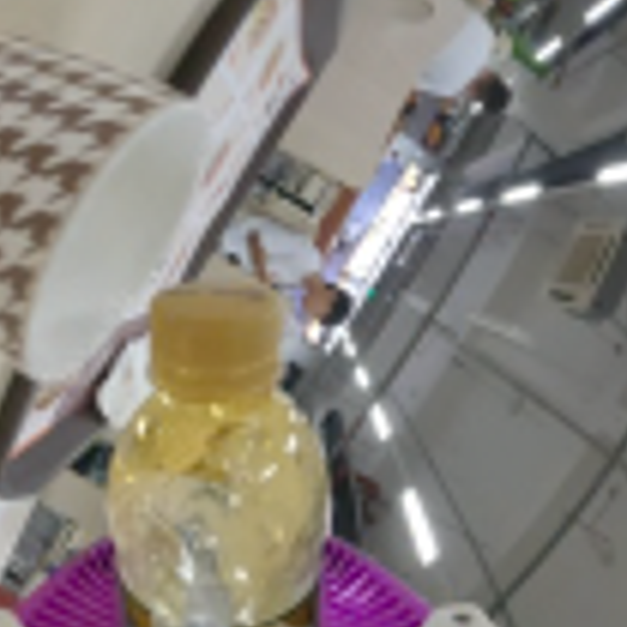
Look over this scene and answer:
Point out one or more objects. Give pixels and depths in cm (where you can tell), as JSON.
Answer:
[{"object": "cup", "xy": [21, 159], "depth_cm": 8.6}, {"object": "clear plastic bottle", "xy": [214, 479]}]

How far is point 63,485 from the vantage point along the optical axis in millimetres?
1682

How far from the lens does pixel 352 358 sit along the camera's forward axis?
836.5 cm

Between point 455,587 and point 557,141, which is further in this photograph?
point 557,141

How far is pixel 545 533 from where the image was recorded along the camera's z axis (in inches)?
143.02

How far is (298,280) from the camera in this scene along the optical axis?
2480 mm

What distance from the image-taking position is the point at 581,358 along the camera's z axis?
4381mm

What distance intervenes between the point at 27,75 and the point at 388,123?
25.45 inches

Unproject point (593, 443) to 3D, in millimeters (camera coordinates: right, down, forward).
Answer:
(2311, 994, 3721)

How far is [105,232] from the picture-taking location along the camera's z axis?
4.14 inches

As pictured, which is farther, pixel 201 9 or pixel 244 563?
pixel 201 9

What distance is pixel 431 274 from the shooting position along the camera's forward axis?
25.894 ft

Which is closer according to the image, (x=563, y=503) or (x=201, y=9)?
(x=201, y=9)

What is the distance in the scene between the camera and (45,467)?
32.5 cm

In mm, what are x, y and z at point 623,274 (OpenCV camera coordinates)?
(2702, -355, 3933)

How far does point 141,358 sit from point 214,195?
0.157m

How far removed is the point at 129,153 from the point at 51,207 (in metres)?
0.019

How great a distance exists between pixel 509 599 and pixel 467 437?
214.4 cm
